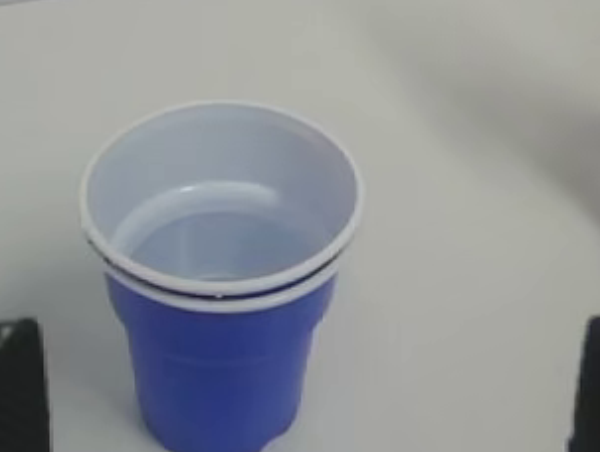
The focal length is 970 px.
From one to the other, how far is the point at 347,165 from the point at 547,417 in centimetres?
10.9

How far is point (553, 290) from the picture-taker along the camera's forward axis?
34.7 cm

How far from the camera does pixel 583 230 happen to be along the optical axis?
371 millimetres

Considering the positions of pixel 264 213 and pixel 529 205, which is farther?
pixel 529 205

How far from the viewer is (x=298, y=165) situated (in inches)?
10.81

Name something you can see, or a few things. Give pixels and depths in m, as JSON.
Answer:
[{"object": "cup", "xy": [220, 361], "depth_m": 0.246}]

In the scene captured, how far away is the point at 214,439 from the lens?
27.8cm

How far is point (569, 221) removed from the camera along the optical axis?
0.374 metres

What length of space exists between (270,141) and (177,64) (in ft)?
0.560

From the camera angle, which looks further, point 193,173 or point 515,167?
point 515,167

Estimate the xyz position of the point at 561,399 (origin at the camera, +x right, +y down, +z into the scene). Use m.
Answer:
(0.081, 0.054, 0.313)

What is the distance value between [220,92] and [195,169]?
147 millimetres

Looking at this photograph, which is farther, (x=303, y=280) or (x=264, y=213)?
(x=264, y=213)

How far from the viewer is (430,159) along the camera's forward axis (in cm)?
39.5

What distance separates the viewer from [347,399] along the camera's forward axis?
30.7 cm

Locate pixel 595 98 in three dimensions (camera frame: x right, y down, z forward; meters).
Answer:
(0.132, -0.057, 0.435)

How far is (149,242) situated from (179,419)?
0.160 ft

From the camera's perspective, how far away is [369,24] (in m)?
0.467
